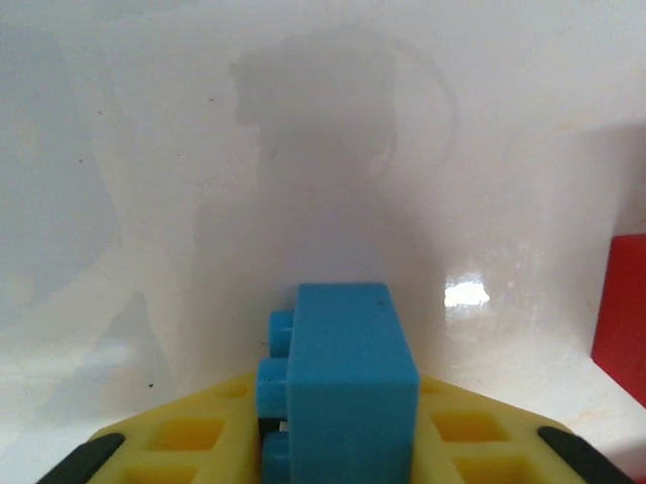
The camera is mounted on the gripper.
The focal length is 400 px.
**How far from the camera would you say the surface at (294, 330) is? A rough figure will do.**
Estimated at 0.07 m.

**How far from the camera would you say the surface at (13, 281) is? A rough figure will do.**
Estimated at 0.08 m.

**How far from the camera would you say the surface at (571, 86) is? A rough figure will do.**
Estimated at 0.07 m.

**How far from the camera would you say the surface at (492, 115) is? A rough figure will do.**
Estimated at 0.07 m.

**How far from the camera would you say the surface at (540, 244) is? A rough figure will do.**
Estimated at 0.08 m.

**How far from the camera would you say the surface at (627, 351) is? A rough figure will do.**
Estimated at 0.08 m.

